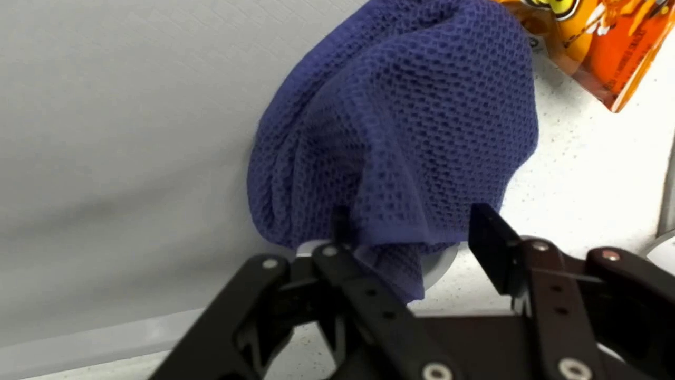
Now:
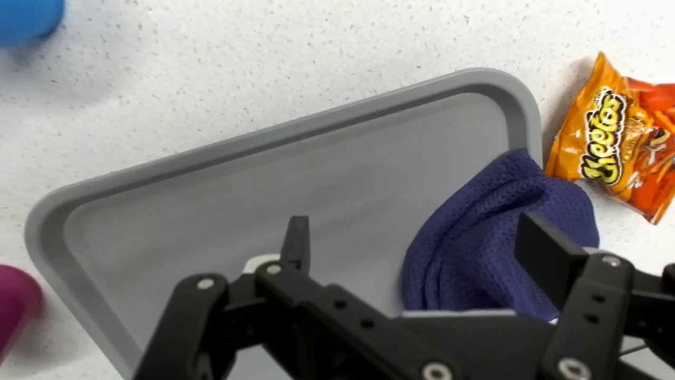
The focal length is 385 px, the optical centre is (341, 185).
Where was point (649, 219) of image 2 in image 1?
[610, 105]
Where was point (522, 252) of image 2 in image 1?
on the gripper
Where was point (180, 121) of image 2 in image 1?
out of view
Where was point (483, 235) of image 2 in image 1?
[350, 64]
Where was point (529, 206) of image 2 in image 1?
[432, 30]
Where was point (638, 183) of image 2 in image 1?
[602, 28]
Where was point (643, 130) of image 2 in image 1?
out of view
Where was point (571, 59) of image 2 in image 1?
out of view
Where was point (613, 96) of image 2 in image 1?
out of view
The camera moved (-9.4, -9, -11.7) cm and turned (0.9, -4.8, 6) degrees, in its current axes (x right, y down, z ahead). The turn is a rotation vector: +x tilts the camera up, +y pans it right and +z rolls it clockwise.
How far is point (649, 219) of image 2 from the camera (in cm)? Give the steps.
In image 1: (610, 105)
Lens distortion: small
With the camera's turn undone = (610, 105) rotated by (-0.9, 4.8, -6) degrees = (649, 75)
Parallax in y = 75 − 219 = -144 px
Pixels from centre = 75 − 185 = -110 px
Depth = (focal length × move down − pixels from centre × move ahead) / parallax = (385 × (-9) − (-110) × (-11.7)) / (-144) = (-3465 − 1287) / (-144) = -4752 / (-144) = 33.0 cm
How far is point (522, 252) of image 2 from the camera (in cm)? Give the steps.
In image 1: it moves with the camera, so can't triangulate
Depth by eye ≈ 15.5 cm
